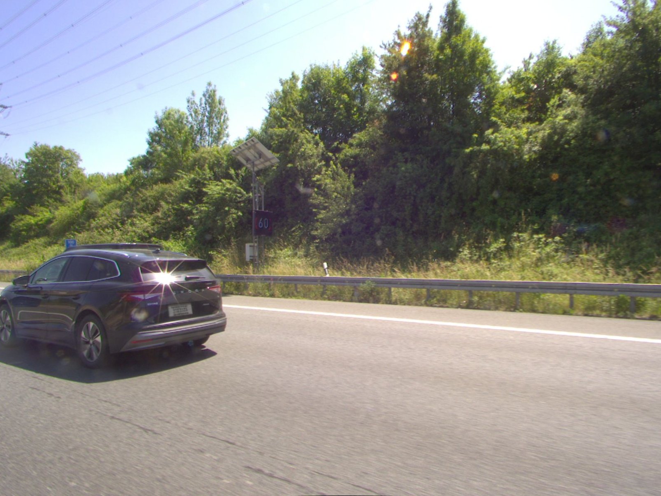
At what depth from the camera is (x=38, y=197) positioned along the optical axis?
46.4 meters

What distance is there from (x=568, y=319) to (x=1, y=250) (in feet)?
166

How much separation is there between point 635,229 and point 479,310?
6.86 metres

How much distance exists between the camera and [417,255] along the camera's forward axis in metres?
17.2

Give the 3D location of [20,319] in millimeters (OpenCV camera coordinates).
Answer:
(-4988, 1116, 6682)

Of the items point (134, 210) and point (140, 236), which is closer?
point (140, 236)

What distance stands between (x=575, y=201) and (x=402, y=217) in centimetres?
688

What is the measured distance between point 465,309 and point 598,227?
6.72 m

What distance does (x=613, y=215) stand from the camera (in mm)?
14643

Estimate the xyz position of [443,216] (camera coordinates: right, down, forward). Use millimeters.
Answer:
(4848, -1294, 17244)

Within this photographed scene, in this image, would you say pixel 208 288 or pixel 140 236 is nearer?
pixel 208 288

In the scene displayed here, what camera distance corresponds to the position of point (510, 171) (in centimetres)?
1741

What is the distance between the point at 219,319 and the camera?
20.4 ft

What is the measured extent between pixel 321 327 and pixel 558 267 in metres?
9.34

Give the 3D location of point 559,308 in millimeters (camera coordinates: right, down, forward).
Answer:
(6053, 1533, 10508)

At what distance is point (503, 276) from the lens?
45.0ft

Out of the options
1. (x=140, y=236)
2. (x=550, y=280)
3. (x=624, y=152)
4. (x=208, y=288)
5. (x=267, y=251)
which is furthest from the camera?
(x=140, y=236)

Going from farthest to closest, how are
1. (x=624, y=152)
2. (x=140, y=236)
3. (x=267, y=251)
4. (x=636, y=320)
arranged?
(x=140, y=236)
(x=267, y=251)
(x=624, y=152)
(x=636, y=320)

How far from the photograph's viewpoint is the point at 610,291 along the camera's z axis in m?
10.1

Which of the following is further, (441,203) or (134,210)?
(134,210)

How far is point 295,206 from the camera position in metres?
23.1

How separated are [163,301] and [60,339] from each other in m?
1.98

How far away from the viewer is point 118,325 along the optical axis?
5.35m
